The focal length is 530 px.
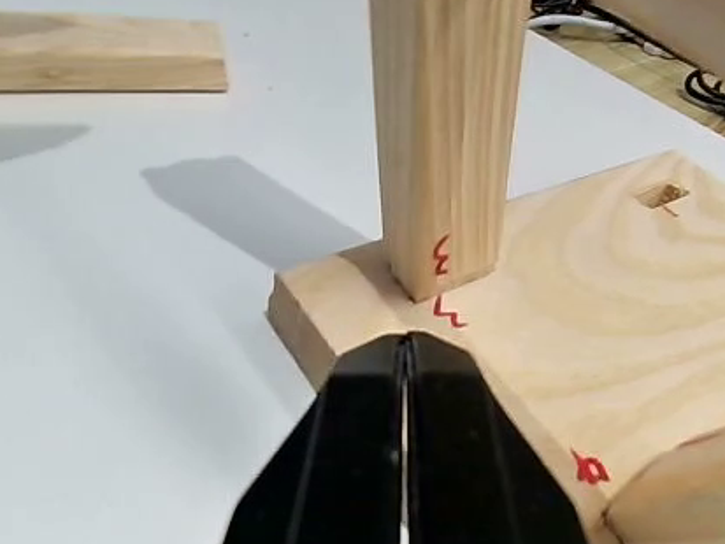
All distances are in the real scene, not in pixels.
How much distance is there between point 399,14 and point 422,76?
0.014 metres

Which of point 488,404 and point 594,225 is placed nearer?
point 488,404

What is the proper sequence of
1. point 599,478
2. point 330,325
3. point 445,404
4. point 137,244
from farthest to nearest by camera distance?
point 137,244 > point 330,325 > point 599,478 > point 445,404

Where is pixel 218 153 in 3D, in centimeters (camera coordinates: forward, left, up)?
(24.5, 6.2, 5.1)

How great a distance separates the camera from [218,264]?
197mm

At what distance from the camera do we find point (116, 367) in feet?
0.529

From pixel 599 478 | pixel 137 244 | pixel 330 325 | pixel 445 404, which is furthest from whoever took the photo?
pixel 137 244

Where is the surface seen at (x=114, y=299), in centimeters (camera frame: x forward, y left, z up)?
(17.9, 7.9, -0.9)

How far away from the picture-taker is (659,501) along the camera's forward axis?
10.4 centimetres

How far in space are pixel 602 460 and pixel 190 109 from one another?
0.235 meters

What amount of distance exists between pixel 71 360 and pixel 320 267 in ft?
0.252

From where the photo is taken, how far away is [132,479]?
13.8 centimetres

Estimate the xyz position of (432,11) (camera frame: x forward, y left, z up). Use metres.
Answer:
(0.118, -0.015, 0.056)

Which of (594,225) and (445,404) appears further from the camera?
(594,225)

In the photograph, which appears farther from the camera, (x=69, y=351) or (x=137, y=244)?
(x=137, y=244)

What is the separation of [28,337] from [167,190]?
3.10 inches

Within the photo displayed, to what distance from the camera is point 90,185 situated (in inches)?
8.46

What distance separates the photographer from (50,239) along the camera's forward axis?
0.627 ft

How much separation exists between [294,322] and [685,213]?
6.85 inches

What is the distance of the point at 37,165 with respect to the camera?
0.714 ft

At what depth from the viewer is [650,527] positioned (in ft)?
0.352

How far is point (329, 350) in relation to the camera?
5.94 inches

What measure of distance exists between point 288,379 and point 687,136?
333mm
